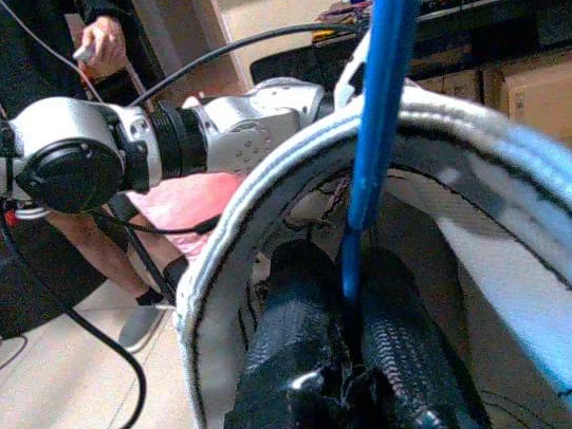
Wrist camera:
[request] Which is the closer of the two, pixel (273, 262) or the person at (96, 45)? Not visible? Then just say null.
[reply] Pixel (273, 262)
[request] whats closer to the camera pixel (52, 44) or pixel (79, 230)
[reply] Pixel (52, 44)
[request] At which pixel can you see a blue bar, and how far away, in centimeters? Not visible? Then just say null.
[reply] (381, 98), 5.7 cm
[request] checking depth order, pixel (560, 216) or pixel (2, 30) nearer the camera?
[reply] Pixel (560, 216)
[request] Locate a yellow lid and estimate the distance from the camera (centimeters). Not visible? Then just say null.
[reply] null
